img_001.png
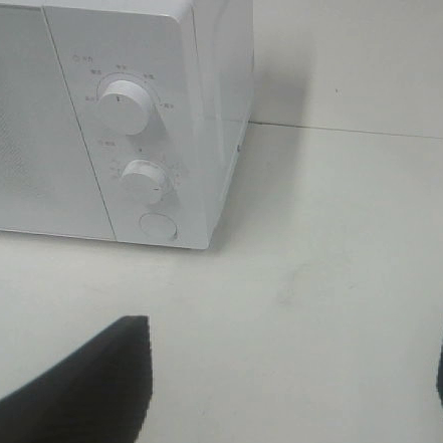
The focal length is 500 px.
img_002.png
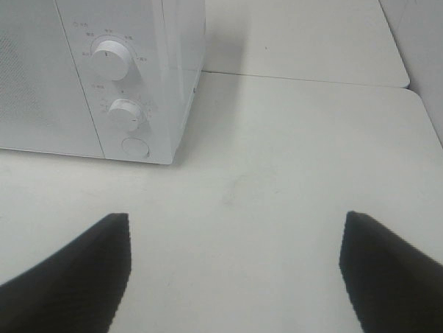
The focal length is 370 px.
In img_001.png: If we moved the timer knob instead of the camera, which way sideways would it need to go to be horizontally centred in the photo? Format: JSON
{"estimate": "right"}
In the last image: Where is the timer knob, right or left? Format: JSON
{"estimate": "left"}
